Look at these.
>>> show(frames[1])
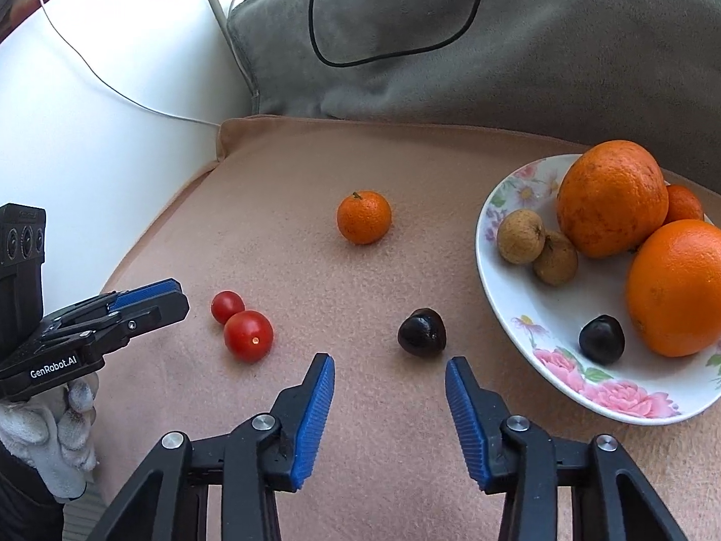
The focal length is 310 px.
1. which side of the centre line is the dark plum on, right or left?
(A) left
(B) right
(B)
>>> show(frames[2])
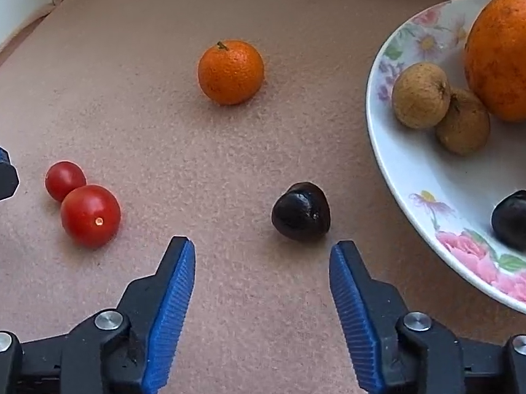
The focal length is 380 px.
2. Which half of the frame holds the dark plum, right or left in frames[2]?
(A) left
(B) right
(B)
